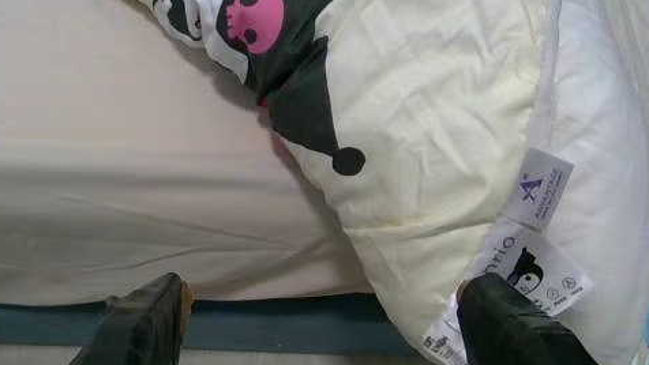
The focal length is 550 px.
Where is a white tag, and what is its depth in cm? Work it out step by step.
Position in the image: (544, 176)
Edges: (523, 224), (552, 155)
Size in pixels = sqrt((552 - 523)^2 + (224 - 155)^2) = 75 px
True size: about 3.9 cm
Depth = focal length * true size / size in pixels = 550 * 3.9 / 75 = 28.6 cm
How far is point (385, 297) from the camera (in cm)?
34.4
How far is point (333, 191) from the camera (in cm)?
32.7
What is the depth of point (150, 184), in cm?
37.1
